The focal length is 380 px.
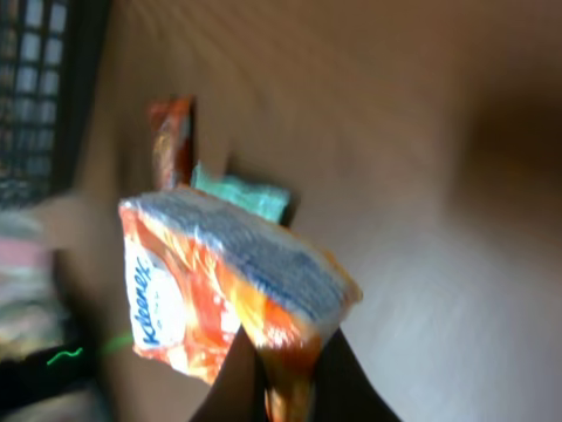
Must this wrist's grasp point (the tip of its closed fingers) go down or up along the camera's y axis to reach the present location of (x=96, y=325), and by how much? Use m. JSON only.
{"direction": "down", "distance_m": 0.106}

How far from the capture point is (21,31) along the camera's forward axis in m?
0.386

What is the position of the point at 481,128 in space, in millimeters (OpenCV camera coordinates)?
(86, -35, 162)

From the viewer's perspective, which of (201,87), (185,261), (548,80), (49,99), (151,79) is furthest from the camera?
(49,99)

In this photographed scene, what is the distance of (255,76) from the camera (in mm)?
262

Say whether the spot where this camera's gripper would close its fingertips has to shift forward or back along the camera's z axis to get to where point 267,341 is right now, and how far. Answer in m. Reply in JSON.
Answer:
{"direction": "back", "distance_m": 0.017}

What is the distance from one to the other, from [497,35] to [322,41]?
0.095 meters

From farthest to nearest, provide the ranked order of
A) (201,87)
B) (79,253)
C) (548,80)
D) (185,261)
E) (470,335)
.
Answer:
(79,253) → (201,87) → (470,335) → (548,80) → (185,261)

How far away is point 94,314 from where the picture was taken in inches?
18.50

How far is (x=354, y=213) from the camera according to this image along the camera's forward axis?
8.15 inches

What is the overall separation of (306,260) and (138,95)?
351 millimetres

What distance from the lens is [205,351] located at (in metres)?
0.103

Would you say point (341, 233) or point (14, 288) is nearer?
point (341, 233)

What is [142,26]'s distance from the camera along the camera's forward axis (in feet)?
1.245

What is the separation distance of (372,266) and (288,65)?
135 mm

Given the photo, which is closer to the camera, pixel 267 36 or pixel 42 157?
pixel 267 36

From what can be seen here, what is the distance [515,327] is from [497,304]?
0.036 ft

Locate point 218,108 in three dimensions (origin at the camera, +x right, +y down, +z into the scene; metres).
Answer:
(-0.048, -0.079, 0.292)

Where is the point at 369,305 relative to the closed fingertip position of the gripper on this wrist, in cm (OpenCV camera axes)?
(4.7, 1.5, 10.6)

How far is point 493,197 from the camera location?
159 mm

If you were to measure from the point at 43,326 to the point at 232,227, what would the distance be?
0.579 m

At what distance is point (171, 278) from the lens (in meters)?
0.101

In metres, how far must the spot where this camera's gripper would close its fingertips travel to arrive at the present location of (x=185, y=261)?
0.032

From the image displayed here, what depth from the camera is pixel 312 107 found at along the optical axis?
0.746ft

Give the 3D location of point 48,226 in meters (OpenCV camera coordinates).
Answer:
(-0.371, 0.025, 0.601)

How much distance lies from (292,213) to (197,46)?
173 millimetres
